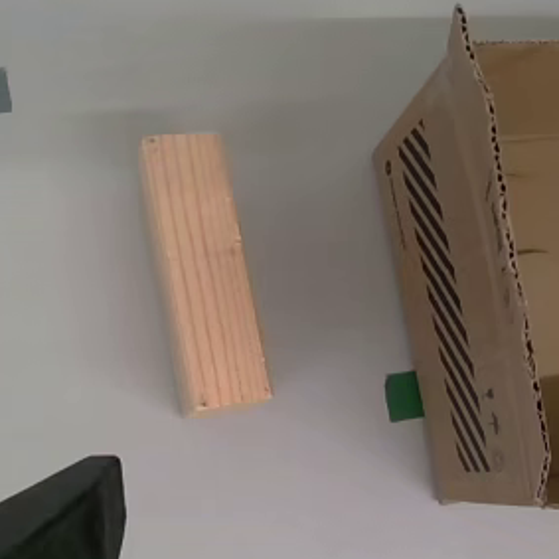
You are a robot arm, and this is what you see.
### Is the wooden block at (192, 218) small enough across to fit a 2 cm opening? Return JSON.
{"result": false}

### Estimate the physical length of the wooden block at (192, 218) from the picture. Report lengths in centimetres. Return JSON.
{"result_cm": 13}

